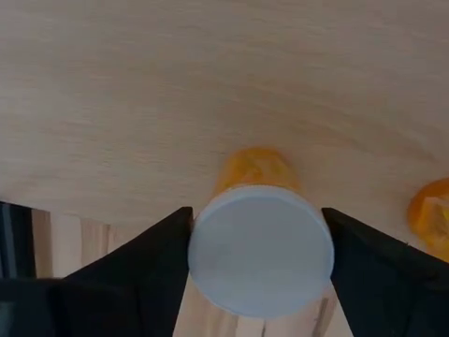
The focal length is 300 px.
The real-world width of the white cap at [262, 246] is close to 4.2 centimetres.
